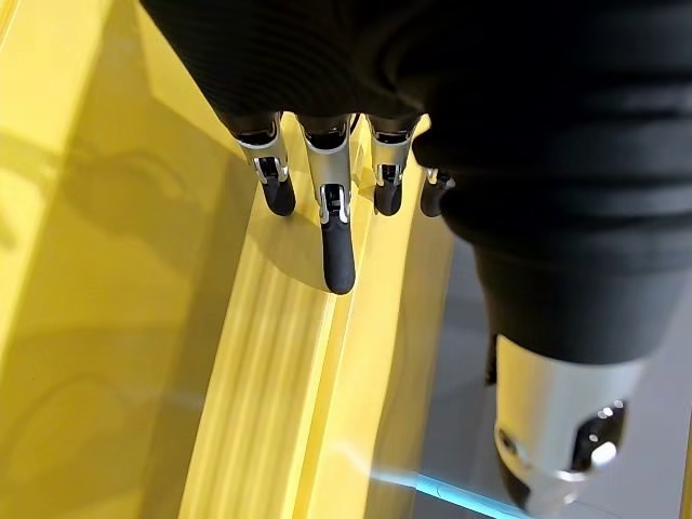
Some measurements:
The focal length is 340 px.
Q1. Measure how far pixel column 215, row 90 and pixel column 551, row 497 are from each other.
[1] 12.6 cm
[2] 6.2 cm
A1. 1

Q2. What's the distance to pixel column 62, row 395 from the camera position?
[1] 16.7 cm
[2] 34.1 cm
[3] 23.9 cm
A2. 3

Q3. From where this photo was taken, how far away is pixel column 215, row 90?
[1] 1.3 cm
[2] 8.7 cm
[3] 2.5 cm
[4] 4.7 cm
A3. 2

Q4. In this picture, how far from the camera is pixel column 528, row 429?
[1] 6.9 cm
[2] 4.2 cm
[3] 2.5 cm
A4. 1

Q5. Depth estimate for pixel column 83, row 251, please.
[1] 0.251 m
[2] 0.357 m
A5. 1

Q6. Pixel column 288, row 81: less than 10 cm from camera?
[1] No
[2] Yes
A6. 2

